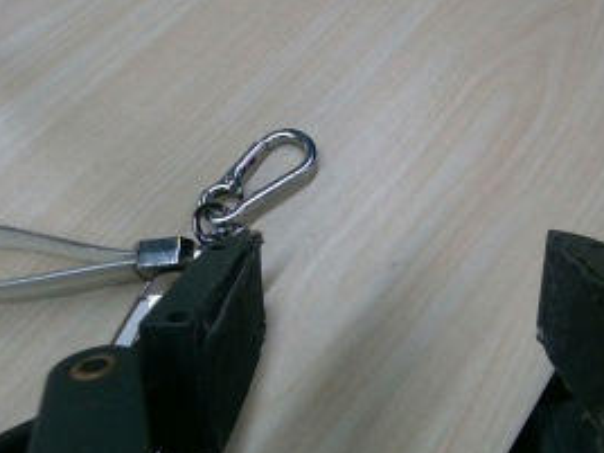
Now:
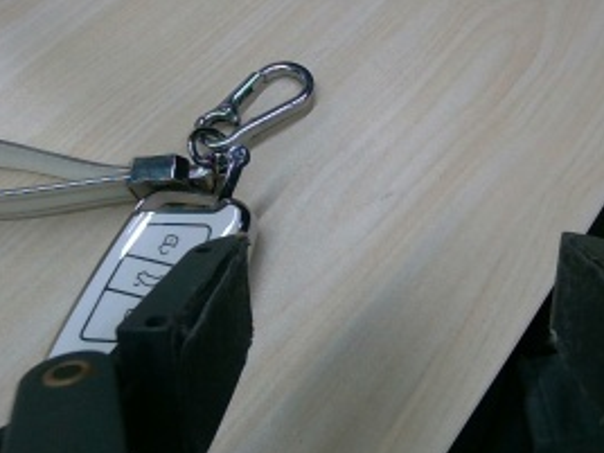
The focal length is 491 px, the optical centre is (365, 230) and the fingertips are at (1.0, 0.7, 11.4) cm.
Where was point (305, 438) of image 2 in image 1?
out of view
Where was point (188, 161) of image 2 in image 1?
[192, 241]
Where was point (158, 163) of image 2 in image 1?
[163, 246]
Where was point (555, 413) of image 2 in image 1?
out of view
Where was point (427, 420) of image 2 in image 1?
out of view
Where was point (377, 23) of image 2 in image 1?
[378, 84]
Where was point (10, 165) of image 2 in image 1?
[16, 246]
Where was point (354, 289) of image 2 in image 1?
[363, 366]
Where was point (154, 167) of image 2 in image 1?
[159, 251]
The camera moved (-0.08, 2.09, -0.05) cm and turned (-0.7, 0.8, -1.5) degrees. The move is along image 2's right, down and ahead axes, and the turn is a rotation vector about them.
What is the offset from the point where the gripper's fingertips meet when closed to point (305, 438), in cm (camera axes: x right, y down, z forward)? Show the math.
Same point in image 1: out of view, so can't triangulate
Depth ≈ 13.1 cm
Right of the camera = (x − centre x) × depth ÷ focal length = (305 − 365) × 13.1 ÷ 491 = -1.6 cm
Down from the camera = (y − centre y) × depth ÷ focal length = (438 − 230) × 13.1 ÷ 491 = 5.5 cm
Offset = (right, down, depth) − fingertips = (-1.6, 5.5, 13.1) − (1.0, 0.7, 11.4) = (-2.6, 4.8, 1.7) cm
Between the fingers? no
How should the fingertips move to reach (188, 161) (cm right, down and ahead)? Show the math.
Same point in image 1: (192, 241)
Lens distortion: small
Corrected for the turn = (192, 241) rotated by (0.7, -0.8, 1.5) degrees = (184, 230)
Shift in y = 230 − 161 = 69 px
Pixels from centre = 230 − 230 = 0 px
Depth = (focal length × move down − pixels from centre × move ahead) ÷ shift = (491 × 2.09 − 0 × (-0.05)) ÷ 69 = (1026.19 − 0) ÷ 69 = 1026.19 ÷ 69 = 14.9 cm
Right of the camera = (x − centre x) × depth ÷ focal length = (188 − 365) × 14.9 ÷ 491 = -5.4 cm
Down from the camera = (y − centre y) × depth ÷ focal length = (161 − 230) × 14.9 ÷ 491 = -2.1 cm
Offset = (right, down, depth) − fingertips = (-5.4, -2.1, 14.9) − (1.0, 0.7, 11.4) = (-6.4, -2.8, 3.5) cm
Between the fingers? no
